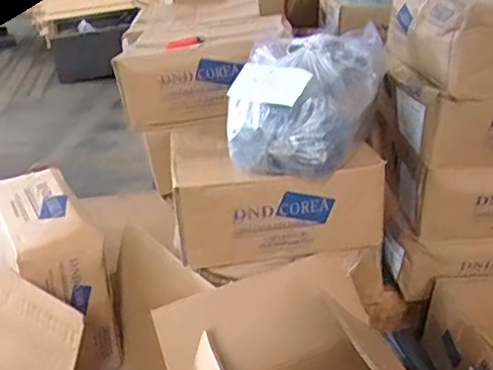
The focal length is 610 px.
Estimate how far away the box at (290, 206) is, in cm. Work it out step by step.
Edges: (171, 190), (384, 190)
Real size: about 37.2 cm
Apparent size = 384 - 171 = 213 px
Depth = focal length * real size / apparent size = 610 * 37.2 / 213 = 106.5 cm
